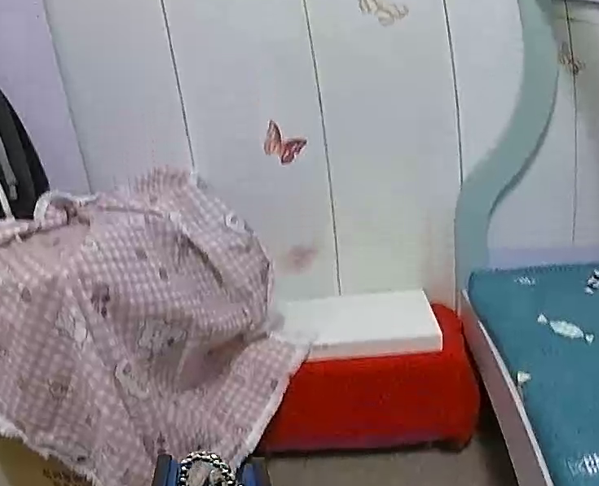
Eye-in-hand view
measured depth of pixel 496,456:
133 cm.
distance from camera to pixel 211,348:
118 cm.
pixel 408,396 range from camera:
130 cm.
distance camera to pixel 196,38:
137 cm.
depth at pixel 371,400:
131 cm.
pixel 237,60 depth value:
139 cm.
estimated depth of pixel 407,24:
133 cm.
